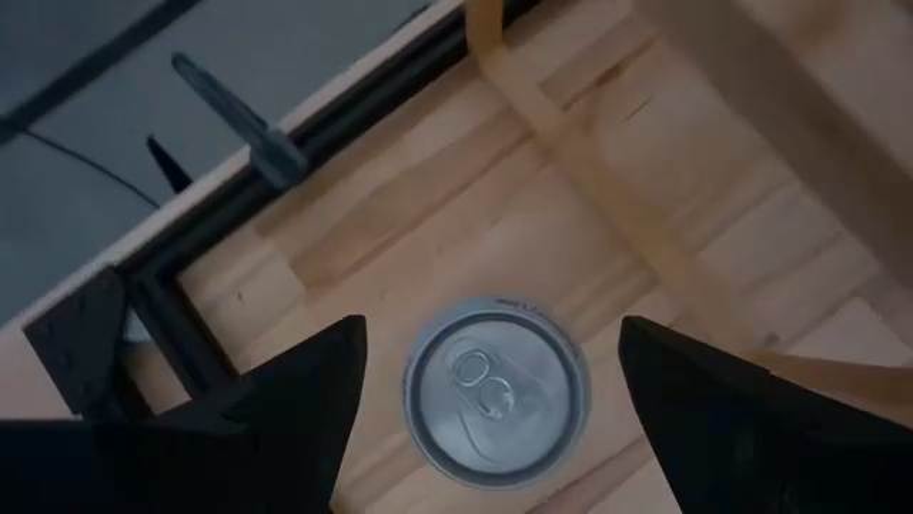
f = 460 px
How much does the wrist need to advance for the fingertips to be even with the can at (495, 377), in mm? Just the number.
16
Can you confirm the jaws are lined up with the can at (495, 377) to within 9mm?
No.
